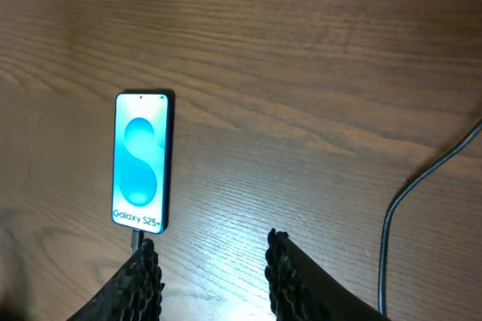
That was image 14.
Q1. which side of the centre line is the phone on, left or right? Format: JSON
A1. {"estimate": "left"}

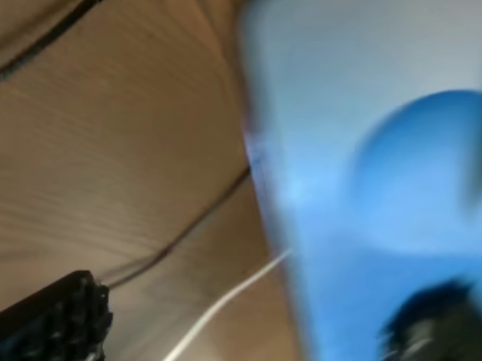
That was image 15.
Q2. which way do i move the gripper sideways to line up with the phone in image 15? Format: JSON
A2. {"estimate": "right"}

